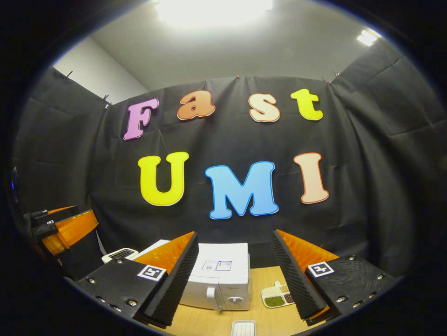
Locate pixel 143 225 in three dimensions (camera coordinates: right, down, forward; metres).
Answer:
(-0.459, 0.366, 0.706)

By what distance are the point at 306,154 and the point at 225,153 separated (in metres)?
0.445

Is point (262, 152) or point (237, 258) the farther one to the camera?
point (262, 152)

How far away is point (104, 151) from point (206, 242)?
3.148ft

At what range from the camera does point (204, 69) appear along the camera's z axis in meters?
1.735

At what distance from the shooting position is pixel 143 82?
183.2 cm

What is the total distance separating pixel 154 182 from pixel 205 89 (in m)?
0.739

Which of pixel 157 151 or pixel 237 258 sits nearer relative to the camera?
pixel 237 258

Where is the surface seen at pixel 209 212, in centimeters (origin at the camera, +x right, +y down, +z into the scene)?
(-7.4, 25.5, 72.4)

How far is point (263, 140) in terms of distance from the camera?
30.19 inches

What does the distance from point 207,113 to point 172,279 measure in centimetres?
87.0

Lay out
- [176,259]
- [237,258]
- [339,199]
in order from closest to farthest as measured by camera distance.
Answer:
[176,259], [237,258], [339,199]

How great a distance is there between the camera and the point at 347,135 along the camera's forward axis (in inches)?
26.43

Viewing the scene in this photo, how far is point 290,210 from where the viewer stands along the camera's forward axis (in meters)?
0.679

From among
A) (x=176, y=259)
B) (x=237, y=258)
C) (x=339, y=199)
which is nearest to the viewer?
(x=176, y=259)

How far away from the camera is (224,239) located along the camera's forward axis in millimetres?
690

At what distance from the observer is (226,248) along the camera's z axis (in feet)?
1.763

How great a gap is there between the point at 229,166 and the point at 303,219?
0.510 meters

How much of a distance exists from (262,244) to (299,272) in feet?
2.371

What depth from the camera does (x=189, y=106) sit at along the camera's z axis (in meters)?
0.838

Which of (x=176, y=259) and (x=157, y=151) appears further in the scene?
(x=157, y=151)

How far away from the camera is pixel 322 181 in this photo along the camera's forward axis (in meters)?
0.681

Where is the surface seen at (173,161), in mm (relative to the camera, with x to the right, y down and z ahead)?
(-271, -39, 776)
